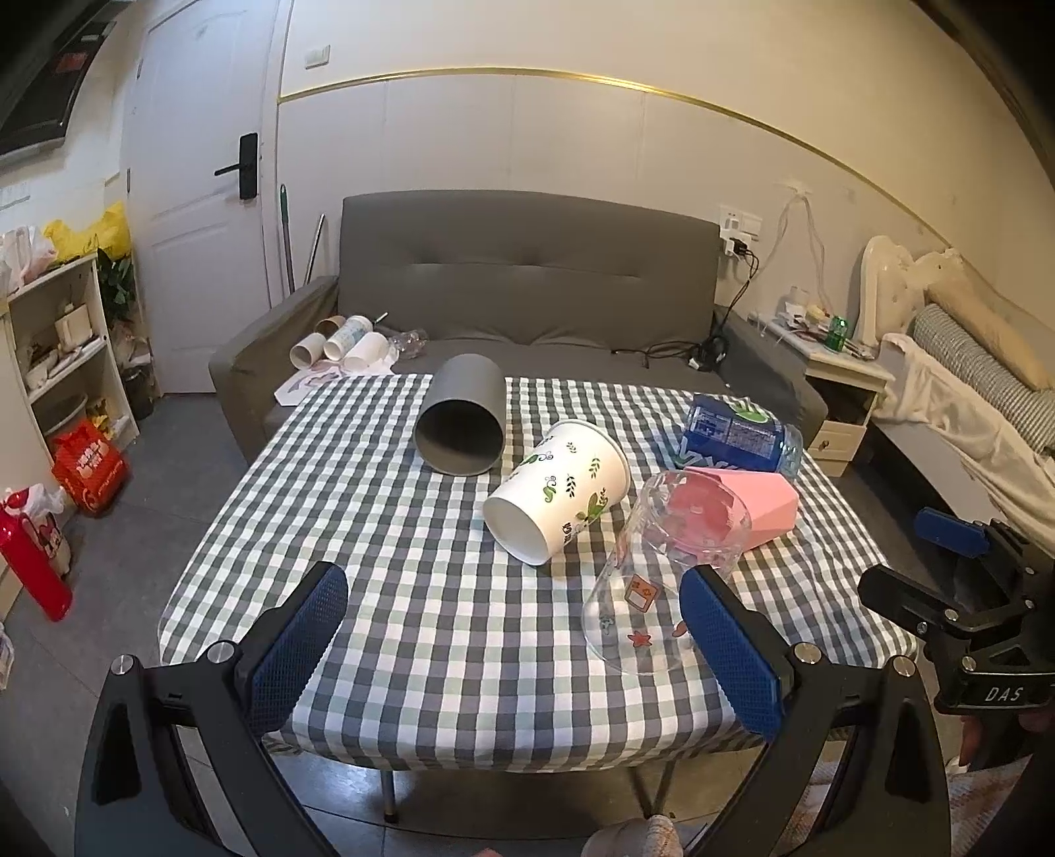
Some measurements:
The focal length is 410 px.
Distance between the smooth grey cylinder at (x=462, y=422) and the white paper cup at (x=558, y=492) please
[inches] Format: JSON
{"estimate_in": 6.4}
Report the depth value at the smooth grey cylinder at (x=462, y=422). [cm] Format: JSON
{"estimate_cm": 37.1}
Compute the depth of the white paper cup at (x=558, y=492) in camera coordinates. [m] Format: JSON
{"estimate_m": 0.235}
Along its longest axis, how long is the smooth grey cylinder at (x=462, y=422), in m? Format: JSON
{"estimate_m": 0.109}
